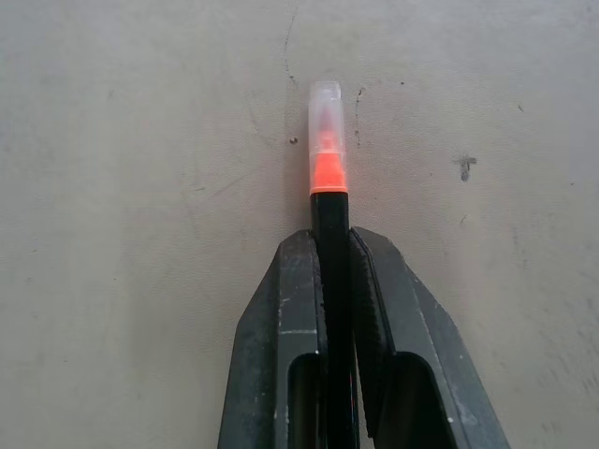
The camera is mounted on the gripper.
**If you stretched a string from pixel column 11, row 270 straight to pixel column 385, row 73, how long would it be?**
4.9 inches

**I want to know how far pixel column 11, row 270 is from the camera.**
4.1 inches

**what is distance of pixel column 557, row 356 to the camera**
3.8 inches

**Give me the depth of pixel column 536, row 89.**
4.4 inches

